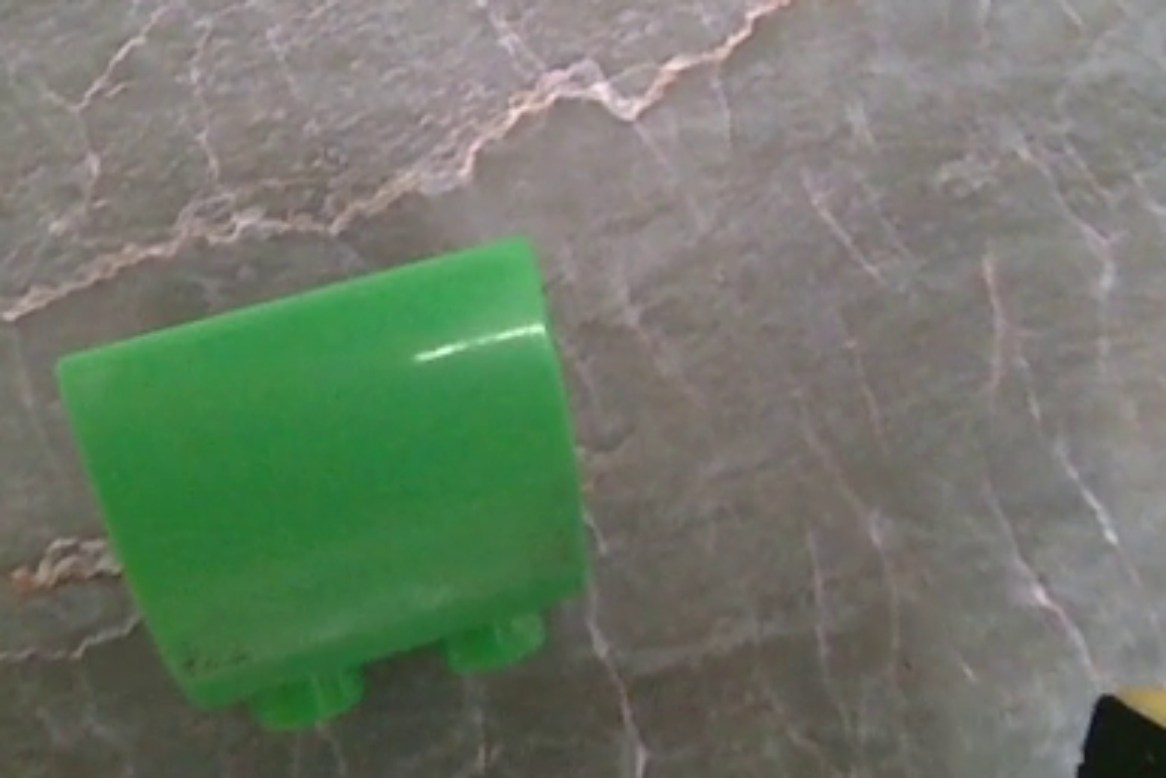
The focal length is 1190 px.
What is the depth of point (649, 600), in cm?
11.0
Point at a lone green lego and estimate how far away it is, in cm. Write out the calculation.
Position in the image: (331, 479)
Edge pixels: (120, 558), (574, 437)
Size in pixels = √((574 - 120)² + (558 - 437)²) = 470 px
Physical size ≈ 3.1 cm
Depth = focal length × physical size / size in pixels = 1190 × 3.1 / 470 = 7.8 cm
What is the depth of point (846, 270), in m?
0.113
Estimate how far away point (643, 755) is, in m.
0.110
